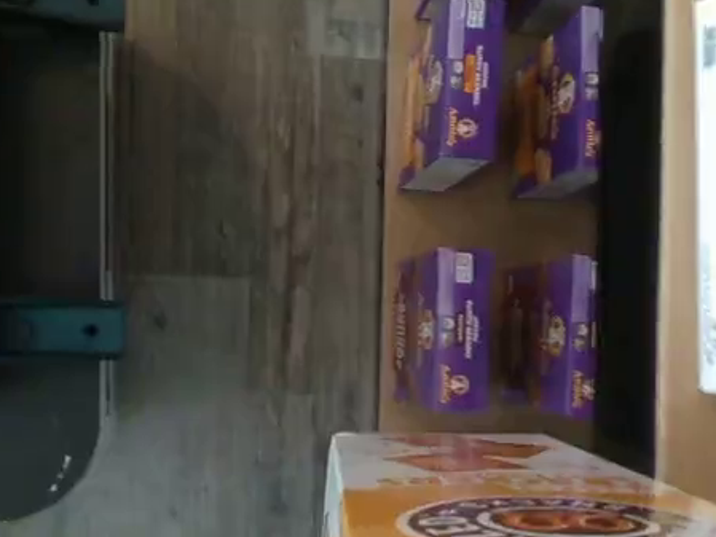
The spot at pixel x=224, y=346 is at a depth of 105.3 centimeters.
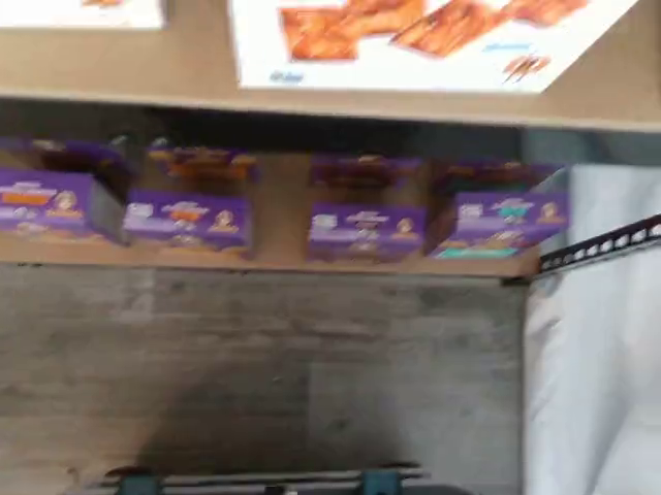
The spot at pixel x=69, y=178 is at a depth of 72.9 centimeters.
